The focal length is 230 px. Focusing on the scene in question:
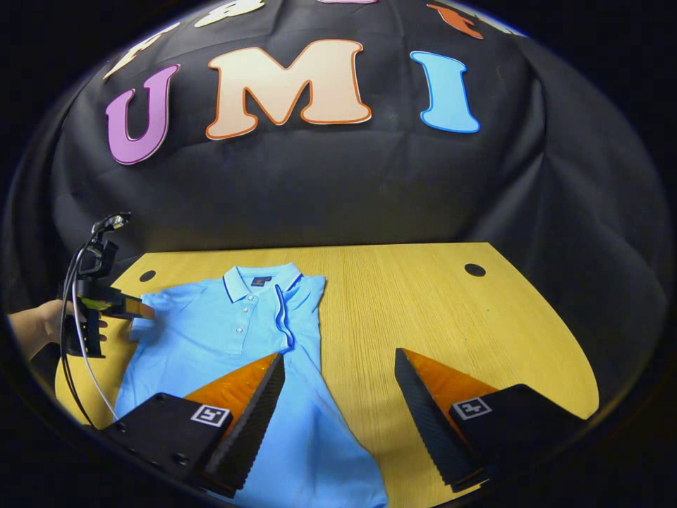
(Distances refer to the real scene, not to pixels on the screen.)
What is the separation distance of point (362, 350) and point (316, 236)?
1.129 ft

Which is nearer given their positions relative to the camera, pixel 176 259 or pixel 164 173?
pixel 164 173

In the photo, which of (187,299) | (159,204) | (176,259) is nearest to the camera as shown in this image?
(187,299)

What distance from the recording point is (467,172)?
1.557 ft

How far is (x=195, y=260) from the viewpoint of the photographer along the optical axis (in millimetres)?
531

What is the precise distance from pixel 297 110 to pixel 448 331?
21.85 inches

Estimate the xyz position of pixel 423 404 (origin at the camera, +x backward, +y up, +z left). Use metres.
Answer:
(-0.079, -0.082, -0.041)

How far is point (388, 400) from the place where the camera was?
0.225 meters

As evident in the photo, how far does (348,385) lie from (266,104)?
1.919 feet

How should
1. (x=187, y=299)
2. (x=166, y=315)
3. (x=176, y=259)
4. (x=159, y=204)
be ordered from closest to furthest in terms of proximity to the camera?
1. (x=166, y=315)
2. (x=187, y=299)
3. (x=159, y=204)
4. (x=176, y=259)

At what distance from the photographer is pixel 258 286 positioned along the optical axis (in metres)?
0.441

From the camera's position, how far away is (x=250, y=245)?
564mm

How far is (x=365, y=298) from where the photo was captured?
0.404 metres

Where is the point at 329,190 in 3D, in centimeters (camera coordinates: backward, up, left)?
(-48.8, 16.3, 2.0)

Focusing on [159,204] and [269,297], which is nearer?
[269,297]

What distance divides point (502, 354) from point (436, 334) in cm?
12.9

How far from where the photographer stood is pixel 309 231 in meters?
0.550

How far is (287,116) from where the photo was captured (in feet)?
1.240

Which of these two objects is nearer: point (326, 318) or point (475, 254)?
point (326, 318)

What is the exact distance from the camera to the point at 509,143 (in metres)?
0.425

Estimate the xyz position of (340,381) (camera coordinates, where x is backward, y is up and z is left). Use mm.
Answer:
(-257, -193, -3)

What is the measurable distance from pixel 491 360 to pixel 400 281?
0.253m

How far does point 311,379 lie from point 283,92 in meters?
0.583
